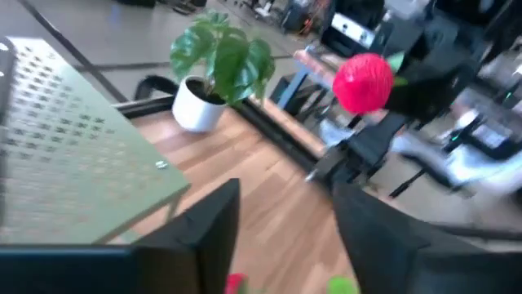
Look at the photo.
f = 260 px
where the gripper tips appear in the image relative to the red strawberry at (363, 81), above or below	below
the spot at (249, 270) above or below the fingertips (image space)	below
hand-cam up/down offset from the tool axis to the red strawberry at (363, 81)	up 4 cm
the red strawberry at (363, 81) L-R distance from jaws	right 4 cm
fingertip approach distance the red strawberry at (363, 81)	4 cm
